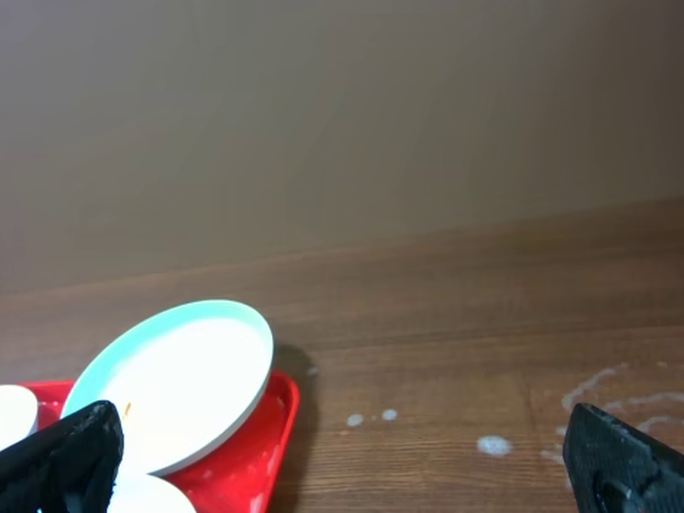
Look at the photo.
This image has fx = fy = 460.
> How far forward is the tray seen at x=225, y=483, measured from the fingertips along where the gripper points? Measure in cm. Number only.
15.0
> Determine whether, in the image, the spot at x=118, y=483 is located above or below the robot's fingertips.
below
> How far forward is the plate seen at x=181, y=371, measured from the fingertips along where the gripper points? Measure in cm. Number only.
26.7
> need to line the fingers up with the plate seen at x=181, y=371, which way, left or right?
left
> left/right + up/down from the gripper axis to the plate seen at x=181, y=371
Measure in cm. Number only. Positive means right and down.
(-15.0, 20.0)
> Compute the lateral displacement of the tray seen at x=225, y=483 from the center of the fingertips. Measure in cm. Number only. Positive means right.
-8.2
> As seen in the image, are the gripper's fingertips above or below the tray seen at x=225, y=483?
above
